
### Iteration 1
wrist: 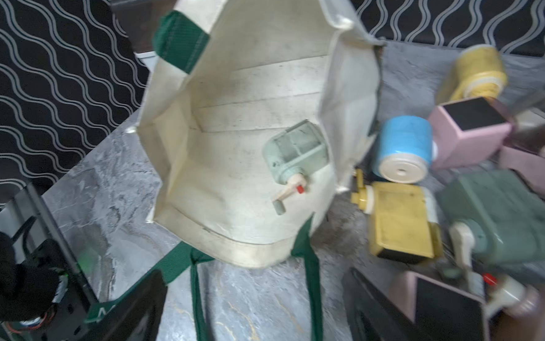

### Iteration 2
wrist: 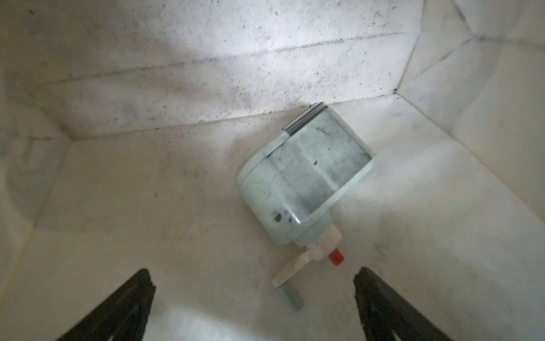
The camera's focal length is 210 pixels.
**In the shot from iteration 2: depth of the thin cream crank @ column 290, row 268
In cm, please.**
15.5

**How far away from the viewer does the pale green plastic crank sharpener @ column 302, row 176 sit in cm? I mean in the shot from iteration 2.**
14.2

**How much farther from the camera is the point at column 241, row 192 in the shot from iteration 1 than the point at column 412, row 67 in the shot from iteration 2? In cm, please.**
11.8

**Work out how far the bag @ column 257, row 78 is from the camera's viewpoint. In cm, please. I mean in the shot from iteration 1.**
33.7

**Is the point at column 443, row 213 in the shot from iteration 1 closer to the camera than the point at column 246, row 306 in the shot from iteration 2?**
Nope

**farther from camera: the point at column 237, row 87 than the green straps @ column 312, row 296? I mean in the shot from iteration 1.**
Yep

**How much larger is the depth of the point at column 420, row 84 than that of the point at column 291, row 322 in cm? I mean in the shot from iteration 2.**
7.3

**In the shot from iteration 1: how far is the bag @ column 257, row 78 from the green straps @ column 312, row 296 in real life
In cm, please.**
29.5

